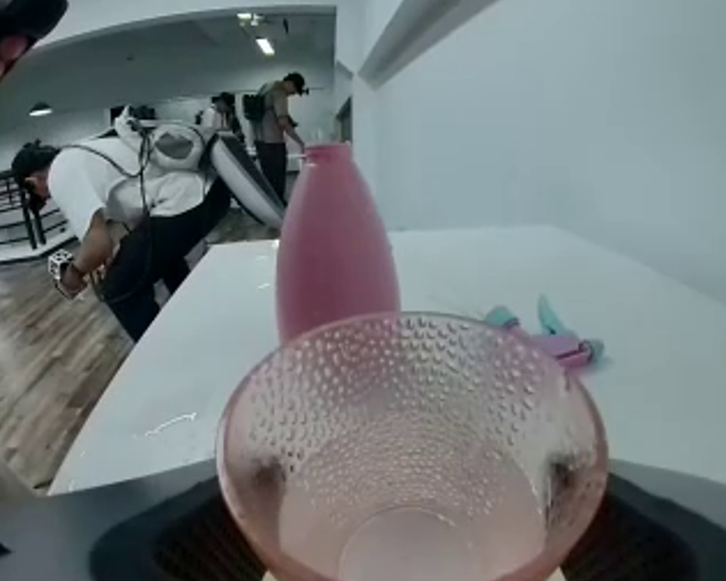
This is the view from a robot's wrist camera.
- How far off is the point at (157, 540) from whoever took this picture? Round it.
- The z-distance from the camera to the point at (157, 540) is 5cm.
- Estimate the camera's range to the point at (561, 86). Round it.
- The distance between the camera and the point at (561, 86) comes out to 59cm.
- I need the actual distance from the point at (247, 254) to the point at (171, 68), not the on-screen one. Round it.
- From the point at (247, 254) to the point at (171, 68) it is 525cm.
